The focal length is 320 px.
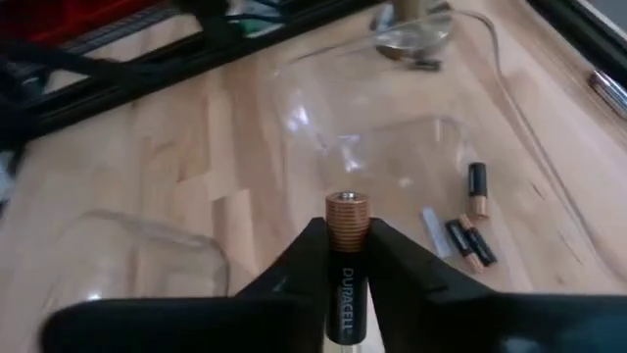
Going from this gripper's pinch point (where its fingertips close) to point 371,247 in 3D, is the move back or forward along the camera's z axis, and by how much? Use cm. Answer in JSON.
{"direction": "back", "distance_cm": 1.9}

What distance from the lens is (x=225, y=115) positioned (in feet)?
1.37

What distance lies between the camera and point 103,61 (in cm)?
44.7

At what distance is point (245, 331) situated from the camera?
0.04m

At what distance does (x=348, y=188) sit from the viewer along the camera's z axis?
1.039 ft

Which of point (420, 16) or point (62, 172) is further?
point (62, 172)

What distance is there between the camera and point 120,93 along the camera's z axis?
0.48 meters

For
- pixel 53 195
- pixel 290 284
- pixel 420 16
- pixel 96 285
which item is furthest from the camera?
pixel 53 195

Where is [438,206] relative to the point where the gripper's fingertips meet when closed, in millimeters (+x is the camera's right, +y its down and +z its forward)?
(95, 8, 175)

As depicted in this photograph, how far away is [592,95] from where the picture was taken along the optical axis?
0.29 metres

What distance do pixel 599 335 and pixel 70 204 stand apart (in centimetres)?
52.7

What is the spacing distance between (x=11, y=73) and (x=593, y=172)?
31.79 inches

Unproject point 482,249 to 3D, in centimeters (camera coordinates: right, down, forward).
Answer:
(13.0, 5.8, 25.3)

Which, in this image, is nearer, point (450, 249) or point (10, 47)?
point (450, 249)

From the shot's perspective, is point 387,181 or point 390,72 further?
point 390,72

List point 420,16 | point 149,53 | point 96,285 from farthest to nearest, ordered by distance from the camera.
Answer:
point 149,53 > point 420,16 > point 96,285

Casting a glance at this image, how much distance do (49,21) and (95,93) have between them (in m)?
1.98

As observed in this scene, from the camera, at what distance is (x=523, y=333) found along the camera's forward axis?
3.6 cm

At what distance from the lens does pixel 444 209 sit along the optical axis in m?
0.28

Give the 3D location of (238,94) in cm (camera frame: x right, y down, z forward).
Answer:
(-11.0, -11.2, 43.1)

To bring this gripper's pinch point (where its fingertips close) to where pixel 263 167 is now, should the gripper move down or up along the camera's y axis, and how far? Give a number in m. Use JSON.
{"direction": "up", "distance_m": 0.030}

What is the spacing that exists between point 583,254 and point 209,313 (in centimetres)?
29.4

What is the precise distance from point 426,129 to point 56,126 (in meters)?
0.56

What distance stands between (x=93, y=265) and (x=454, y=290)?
1.372 ft

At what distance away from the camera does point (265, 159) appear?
1.197 feet

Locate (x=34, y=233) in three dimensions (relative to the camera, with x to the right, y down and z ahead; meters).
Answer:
(-0.371, 0.074, 0.410)

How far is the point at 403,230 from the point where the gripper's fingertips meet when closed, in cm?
18.6
